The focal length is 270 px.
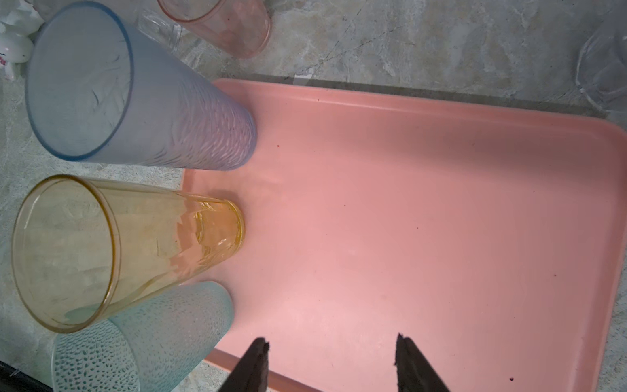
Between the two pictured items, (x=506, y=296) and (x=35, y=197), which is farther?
(x=506, y=296)

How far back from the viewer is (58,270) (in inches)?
7.18

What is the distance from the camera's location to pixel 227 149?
0.804 feet

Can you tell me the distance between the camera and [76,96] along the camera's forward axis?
19.1cm

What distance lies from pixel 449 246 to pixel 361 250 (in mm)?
74

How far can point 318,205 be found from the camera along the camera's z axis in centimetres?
26.0

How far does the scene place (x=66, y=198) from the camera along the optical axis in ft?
0.57

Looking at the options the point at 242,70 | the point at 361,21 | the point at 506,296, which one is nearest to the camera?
the point at 506,296

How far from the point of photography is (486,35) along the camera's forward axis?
21.9 centimetres

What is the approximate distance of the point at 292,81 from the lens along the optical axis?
0.900 feet

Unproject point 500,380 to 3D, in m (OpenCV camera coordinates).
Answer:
(0.150, 0.138, 0.209)

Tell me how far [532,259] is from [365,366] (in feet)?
0.54

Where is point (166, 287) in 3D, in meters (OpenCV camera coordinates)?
(-0.103, 0.061, 0.200)

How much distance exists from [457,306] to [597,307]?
3.74 inches

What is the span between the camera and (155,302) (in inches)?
8.41

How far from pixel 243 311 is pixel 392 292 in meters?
0.15

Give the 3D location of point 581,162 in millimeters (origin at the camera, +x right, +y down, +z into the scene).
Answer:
(203, -23, 194)

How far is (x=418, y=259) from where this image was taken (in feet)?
0.76

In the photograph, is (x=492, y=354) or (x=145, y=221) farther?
(x=492, y=354)

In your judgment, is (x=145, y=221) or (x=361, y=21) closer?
(x=145, y=221)

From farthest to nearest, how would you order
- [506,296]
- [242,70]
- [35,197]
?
[242,70], [506,296], [35,197]

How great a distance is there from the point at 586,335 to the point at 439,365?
0.11 m

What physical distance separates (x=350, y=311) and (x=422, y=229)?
0.10 m
